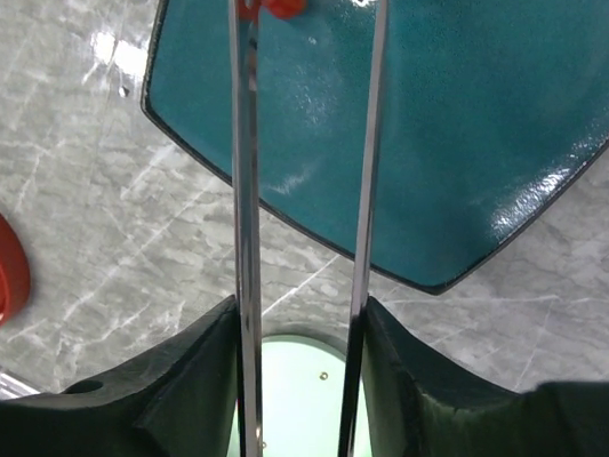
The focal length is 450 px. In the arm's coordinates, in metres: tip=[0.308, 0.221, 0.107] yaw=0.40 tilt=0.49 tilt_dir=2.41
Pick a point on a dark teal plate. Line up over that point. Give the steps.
Dark teal plate: pixel (518, 74)
Where the gripper would land: (342, 224)
Gap right in the image ≈ 0.068 m
Gap up in the image ≈ 0.068 m
Image right, in the arm's axes = (cos(yaw), sin(yaw)) = (cos(0.40), sin(0.40)) = (0.921, 0.389)
Image up, in the arm's axes = (-sin(yaw), cos(yaw)) = (-0.389, 0.921)
Move = gap right * image right + gap up * image up = 0.068 * (0.921, 0.389) + 0.068 * (-0.389, 0.921) = (0.036, 0.089) m
New position = tip + move = (0.308, 0.221) + (0.036, 0.089) = (0.344, 0.310) m
Distance to move = sqrt(0.036^2 + 0.089^2) = 0.096 m
Lined up to begin with (within 0.02 m)? 0.096 >= 0.02, so no
